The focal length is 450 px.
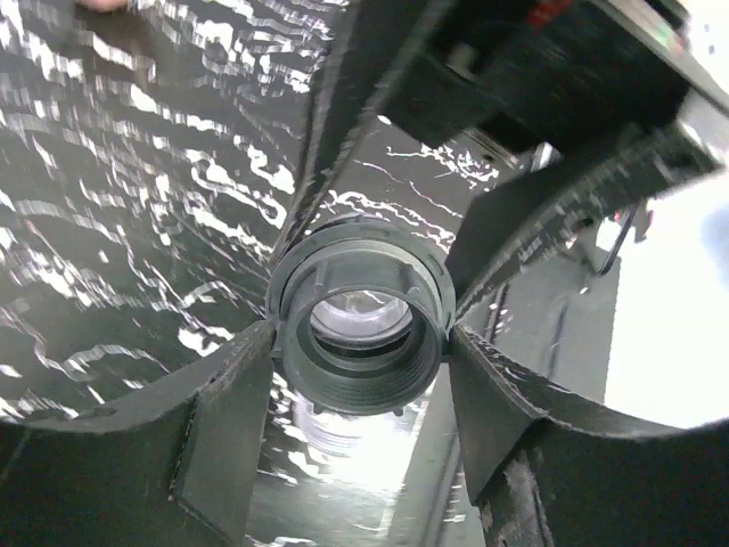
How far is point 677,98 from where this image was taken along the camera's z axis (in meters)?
0.11

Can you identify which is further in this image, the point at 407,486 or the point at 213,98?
the point at 213,98

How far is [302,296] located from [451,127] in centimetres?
8.9

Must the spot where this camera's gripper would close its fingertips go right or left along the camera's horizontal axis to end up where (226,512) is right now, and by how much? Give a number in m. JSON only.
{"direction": "left", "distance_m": 0.030}

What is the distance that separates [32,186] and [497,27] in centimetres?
39.2

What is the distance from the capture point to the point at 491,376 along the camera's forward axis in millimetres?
100

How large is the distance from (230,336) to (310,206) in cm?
23.3

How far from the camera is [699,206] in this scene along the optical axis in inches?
21.64

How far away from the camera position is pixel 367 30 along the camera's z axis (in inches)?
4.48

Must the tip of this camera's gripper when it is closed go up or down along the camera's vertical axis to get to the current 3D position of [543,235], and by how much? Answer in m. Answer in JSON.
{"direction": "up", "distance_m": 0.033}

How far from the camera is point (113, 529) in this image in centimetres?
6.1

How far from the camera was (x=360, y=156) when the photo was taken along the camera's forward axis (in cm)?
45.8

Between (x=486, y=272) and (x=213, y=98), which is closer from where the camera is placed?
(x=486, y=272)

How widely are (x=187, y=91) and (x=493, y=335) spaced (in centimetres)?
38.3

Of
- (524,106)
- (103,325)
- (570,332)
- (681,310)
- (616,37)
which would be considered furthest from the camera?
(681,310)

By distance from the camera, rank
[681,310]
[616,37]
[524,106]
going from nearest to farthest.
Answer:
1. [616,37]
2. [524,106]
3. [681,310]

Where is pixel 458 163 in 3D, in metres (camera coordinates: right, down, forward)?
(0.101, -0.125, 0.486)

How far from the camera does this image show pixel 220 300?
362 millimetres

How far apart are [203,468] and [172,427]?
18mm

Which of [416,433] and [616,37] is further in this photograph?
[416,433]

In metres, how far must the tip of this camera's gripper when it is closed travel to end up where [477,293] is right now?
0.05

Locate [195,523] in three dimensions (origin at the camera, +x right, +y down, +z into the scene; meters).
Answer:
(-0.032, 0.046, 0.083)

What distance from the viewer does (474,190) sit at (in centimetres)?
47.6

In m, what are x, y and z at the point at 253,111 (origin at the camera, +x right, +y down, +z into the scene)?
(-0.115, -0.170, 0.450)

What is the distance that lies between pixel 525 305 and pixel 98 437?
41.9 cm

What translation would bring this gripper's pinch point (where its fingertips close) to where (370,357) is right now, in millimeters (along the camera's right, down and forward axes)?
(4, 9, 11)

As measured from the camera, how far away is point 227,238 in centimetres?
38.6
